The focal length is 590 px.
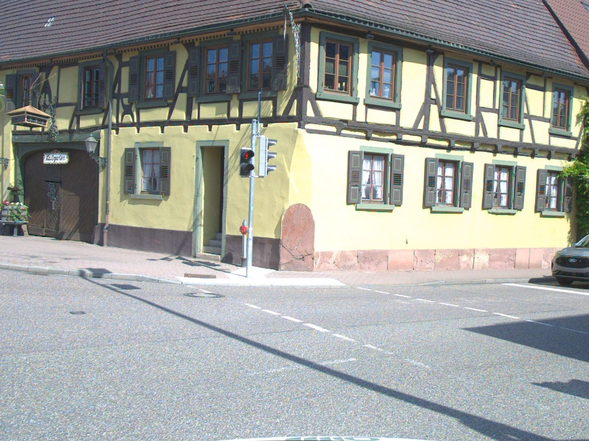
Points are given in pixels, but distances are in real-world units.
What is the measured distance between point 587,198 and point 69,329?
1950cm

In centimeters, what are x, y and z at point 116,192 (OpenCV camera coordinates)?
(-636, -96, 2137)

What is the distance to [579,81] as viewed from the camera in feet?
67.2

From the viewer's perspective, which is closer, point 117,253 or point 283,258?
point 283,258

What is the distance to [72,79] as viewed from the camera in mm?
22220

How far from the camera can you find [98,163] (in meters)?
20.5

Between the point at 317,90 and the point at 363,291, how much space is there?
5737mm

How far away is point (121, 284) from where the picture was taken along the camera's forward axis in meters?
12.2

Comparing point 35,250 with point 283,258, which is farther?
point 35,250

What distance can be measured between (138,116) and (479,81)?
1113cm

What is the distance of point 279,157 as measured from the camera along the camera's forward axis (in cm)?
1462

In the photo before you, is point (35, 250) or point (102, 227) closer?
point (35, 250)

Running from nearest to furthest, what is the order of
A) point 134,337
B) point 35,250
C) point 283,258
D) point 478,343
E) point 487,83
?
point 134,337
point 478,343
point 283,258
point 35,250
point 487,83

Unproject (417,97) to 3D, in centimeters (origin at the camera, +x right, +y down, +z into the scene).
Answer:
(356, -340, 1711)

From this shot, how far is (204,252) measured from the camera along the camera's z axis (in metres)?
17.4

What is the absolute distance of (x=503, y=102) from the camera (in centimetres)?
1871

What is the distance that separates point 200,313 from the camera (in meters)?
8.91

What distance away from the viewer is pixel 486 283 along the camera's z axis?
53.5 feet

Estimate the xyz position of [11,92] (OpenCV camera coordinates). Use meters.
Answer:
(-10.49, -4.54, 22.15)

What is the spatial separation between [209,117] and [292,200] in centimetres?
363

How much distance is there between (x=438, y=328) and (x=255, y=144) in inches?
387

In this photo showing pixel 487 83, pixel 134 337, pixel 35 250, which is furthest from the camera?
pixel 487 83

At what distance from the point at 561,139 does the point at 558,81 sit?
1875 mm
